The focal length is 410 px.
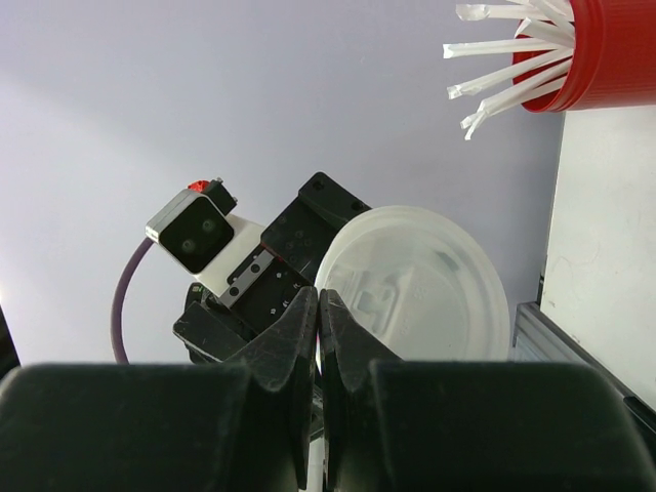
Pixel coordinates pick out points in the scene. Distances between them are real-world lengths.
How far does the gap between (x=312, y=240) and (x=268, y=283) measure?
0.135 ft

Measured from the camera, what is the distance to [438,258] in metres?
0.18

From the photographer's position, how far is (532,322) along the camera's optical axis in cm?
68.4

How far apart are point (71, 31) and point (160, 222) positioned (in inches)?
18.22

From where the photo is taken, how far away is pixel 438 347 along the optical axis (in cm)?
17.3

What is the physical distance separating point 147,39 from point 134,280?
0.36 meters

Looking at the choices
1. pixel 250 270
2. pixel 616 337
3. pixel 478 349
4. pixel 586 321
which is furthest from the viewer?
pixel 586 321

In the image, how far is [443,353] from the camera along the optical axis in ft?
0.57

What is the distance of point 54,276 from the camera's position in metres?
0.65

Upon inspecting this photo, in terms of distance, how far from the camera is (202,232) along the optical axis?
0.870 ft

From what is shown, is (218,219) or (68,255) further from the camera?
(68,255)

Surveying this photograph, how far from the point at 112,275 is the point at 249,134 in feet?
1.06

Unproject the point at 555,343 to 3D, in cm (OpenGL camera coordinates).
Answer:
(35.4, -15.3, -61.8)

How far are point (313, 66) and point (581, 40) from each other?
0.36 m

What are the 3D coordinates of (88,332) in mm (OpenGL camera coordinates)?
(-410, -152, -691)

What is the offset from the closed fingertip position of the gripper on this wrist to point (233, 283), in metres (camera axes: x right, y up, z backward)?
(-0.057, -0.006, -0.113)

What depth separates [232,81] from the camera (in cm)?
58.1

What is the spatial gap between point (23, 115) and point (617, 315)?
2.759 feet

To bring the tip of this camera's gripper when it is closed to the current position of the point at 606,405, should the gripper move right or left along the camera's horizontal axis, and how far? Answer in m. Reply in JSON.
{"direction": "right", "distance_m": 0.025}

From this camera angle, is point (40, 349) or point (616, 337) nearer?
point (616, 337)

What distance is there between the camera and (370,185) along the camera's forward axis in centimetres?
64.5

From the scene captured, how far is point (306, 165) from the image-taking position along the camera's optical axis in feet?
2.06

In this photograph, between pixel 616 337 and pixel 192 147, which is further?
pixel 192 147

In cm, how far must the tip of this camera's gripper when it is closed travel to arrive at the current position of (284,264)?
12.4

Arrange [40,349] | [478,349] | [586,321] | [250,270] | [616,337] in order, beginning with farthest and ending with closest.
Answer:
1. [40,349]
2. [586,321]
3. [616,337]
4. [250,270]
5. [478,349]

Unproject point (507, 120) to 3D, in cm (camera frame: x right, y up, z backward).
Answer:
(28.3, 19.3, -62.3)

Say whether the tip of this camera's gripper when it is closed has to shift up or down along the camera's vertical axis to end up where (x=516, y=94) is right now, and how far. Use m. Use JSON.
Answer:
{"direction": "up", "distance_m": 0.165}
